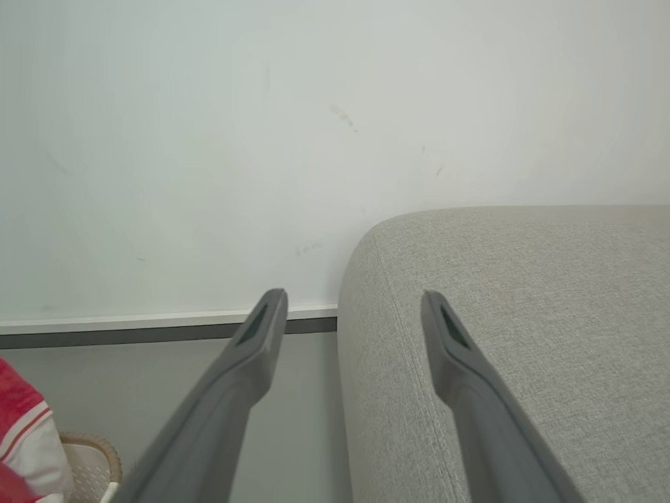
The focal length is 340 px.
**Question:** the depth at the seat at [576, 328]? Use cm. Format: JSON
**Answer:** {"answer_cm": 23.0}

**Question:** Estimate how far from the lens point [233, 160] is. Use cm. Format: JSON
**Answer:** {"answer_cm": 54.0}

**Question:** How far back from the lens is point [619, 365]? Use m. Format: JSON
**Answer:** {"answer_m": 0.201}

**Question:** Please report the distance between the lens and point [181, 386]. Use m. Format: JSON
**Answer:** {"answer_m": 0.615}

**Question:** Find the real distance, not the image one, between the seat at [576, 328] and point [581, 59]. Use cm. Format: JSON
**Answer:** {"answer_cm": 46.4}

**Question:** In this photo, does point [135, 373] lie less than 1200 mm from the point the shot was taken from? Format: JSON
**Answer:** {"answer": true}

